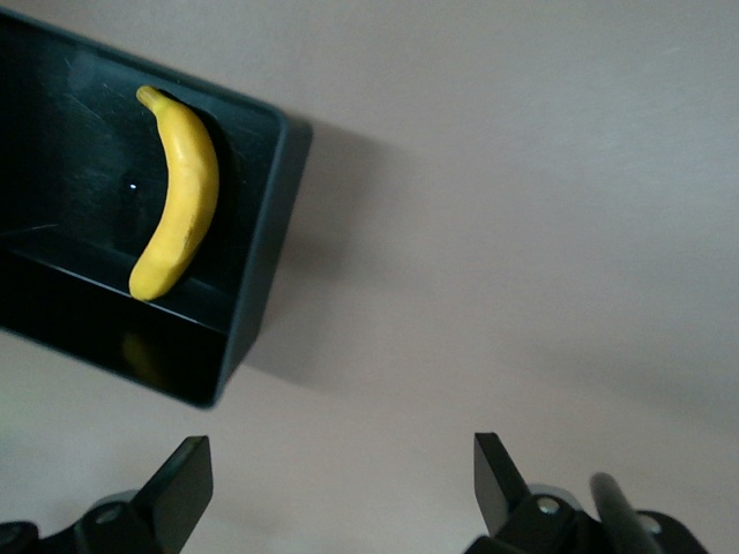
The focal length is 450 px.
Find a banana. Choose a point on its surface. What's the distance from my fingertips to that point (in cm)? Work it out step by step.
Where the fingertips would meet: pixel (343, 441), depth ≈ 16.4 cm
Banana: pixel (191, 201), depth ≈ 36.8 cm
Ahead = object depth - fingertip depth = 36.8 - 16.4 = 20.4 cm
Right of the fingertips ≈ -13.9 cm
Down from the fingertips ≈ -12.4 cm
Total distance = sqrt(ahead^2 + right^2 + down^2) = sqrt(20.4^2 + (-13.9)^2 + (-12.4)^2) = 27.6 cm
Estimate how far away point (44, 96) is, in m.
0.395
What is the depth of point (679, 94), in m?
0.327
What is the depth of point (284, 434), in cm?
48.1
